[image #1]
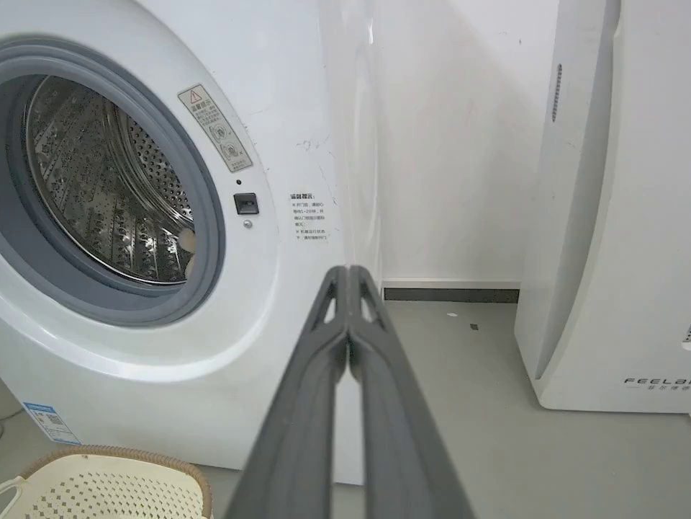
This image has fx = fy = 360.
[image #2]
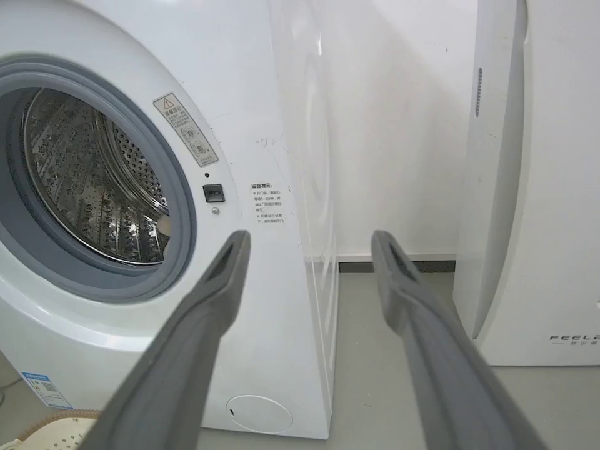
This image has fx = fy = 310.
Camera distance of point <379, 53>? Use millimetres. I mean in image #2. ~684 mm
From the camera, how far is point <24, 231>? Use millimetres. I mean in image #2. ~473 mm
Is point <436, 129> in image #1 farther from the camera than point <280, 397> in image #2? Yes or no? yes
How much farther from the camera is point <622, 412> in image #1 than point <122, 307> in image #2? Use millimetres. 142 mm
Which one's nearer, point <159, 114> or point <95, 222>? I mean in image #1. point <159, 114>
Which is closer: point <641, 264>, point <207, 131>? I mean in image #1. point <207, 131>
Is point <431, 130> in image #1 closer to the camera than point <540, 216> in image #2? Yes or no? no
